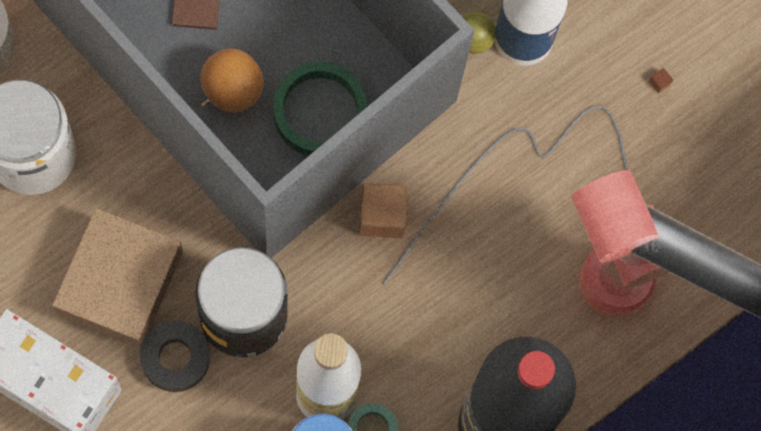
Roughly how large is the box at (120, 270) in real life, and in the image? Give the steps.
Physical size ≈ 11.2 cm
Edge pixels: (95, 329), (140, 226)
Size in pixels = √((140 - 95)² + (329 - 226)²) = 112 px
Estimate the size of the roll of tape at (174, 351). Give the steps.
Physical size ≈ 7.1 cm
Edge pixels: (174, 321), (174, 391)
Size in pixels = 391 - 321 = 70 px
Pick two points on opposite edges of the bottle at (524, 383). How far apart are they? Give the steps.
Physical size ≈ 9.1 cm
Edge pixels: (473, 383), (575, 383)
Size in pixels = 575 - 473 = 102 px
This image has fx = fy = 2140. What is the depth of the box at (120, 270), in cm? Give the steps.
Distance = focal length · physical size / size in pixels = 2140 · 11.2 / 112 = 214.0 cm
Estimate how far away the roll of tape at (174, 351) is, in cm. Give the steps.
Distance = focal length · physical size / size in pixels = 2140 · 7.1 / 70 = 217.1 cm
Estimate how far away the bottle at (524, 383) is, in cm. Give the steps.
Distance = focal length · physical size / size in pixels = 2140 · 9.1 / 102 = 190.9 cm
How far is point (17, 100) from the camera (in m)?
2.08
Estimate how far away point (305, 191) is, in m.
2.04
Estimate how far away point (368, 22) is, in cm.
224.0
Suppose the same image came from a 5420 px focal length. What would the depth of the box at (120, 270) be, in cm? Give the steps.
Distance = focal length · physical size / size in pixels = 5420 · 11.2 / 112 = 542.0 cm
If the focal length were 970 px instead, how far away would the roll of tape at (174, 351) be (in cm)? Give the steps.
Distance = focal length · physical size / size in pixels = 970 · 7.1 / 70 = 98.4 cm
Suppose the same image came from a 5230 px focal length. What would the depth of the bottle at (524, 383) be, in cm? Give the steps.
Distance = focal length · physical size / size in pixels = 5230 · 9.1 / 102 = 466.6 cm
